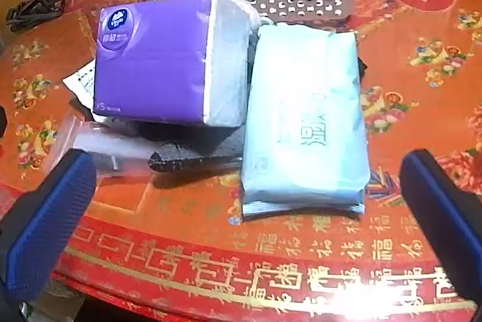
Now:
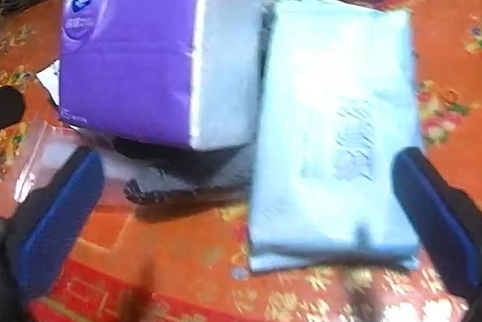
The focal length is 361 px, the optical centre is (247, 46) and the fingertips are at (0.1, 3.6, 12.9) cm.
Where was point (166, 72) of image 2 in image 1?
[186, 72]
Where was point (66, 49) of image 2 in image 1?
[103, 57]
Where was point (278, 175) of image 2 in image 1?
[261, 143]
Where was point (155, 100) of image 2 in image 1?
[177, 92]
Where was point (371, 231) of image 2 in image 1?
[328, 181]
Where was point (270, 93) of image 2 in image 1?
[255, 89]
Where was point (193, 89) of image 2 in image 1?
[206, 84]
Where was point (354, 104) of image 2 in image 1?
[315, 97]
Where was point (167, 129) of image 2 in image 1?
[186, 111]
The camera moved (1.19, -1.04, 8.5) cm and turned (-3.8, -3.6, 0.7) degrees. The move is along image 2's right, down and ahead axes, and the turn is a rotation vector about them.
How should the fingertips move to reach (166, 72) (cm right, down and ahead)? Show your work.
Same point in image 1: (186, 72)
Lens distortion: small
Without the rotation = (186, 72) rotated by (3.8, 3.6, -0.7) degrees = (209, 48)
Parallax in x = 209 - 166 = 43 px
Pixels from centre = 209 - 247 = -38 px
Depth = (focal length * move right - pixels from centre * move ahead) / parallax = (361 * 1.19 - (-38) * 8.5) / 43 = (429.59 - (-323)) / 43 = 752.59 / 43 = 17.5 cm
Right of the camera = (x - centre x) * depth / focal length = (166 - 247) * 17.5 / 361 = -3.9 cm
Down from the camera = (y - centre y) * depth / focal length = (72 - 46) * 17.5 / 361 = 1.3 cm
From the fingertips = (right, down, depth) - fingertips = (-3.9, 1.3, 17.5) - (0.1, 3.6, 12.9) = (-4.0, -2.3, 4.6) cm
Between the fingers? no
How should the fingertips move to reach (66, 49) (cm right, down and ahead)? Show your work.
Same point in image 1: (103, 57)
Lens distortion: too large to triangulate
Estimated depth ~ 21.0 cm
Right of the camera ~ -11.6 cm
Down from the camera ~ 0.2 cm
From the fingertips = (right, down, depth) - fingertips = (-11.6, 0.2, 21.0) - (0.1, 3.6, 12.9) = (-11.7, -3.4, 8.1) cm
Between the fingers? no
